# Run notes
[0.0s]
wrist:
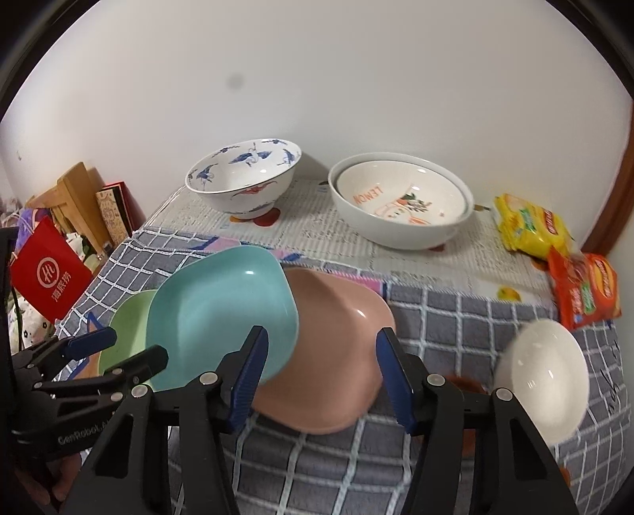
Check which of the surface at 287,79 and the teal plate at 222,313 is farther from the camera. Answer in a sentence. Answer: The surface at 287,79 sits farther back.
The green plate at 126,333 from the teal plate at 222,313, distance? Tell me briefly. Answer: Looks like 141 mm.
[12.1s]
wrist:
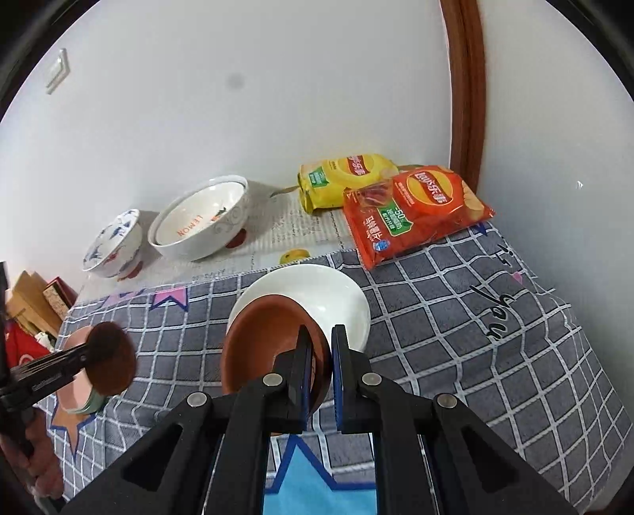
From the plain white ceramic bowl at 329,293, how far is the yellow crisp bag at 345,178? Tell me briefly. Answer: Roughly 214 mm.
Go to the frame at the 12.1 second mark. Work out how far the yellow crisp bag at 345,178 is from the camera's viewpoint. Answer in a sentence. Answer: It's about 363 mm away.
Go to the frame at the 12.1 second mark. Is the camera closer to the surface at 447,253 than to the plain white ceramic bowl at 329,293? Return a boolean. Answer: false
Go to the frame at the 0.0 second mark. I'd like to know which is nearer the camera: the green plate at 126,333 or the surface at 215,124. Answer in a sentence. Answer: The green plate at 126,333 is closest.
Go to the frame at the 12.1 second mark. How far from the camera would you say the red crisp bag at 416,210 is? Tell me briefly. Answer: 270 mm from the camera.
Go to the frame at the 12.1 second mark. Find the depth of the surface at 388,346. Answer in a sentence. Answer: I'd estimate 222 mm.
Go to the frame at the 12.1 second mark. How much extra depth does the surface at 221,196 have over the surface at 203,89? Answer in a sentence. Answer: My estimate is 120 mm.
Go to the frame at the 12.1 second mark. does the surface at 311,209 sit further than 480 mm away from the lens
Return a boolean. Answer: false
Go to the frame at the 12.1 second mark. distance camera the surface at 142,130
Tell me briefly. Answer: About 321 mm.
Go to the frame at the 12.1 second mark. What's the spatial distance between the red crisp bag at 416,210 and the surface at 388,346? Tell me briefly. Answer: Estimated: 160 mm.
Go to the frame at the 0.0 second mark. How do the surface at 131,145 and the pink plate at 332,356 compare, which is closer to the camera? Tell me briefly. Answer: Closer: the pink plate at 332,356
